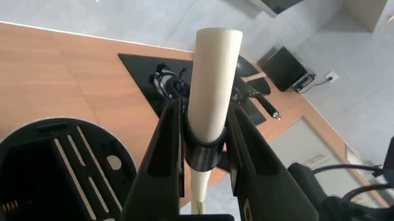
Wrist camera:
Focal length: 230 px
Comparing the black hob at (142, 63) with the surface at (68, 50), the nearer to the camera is the surface at (68, 50).
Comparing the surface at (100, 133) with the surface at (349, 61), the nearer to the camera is the surface at (100, 133).
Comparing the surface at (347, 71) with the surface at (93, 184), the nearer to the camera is the surface at (93, 184).
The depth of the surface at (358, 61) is 61 inches.
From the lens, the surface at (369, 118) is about 61 inches away.
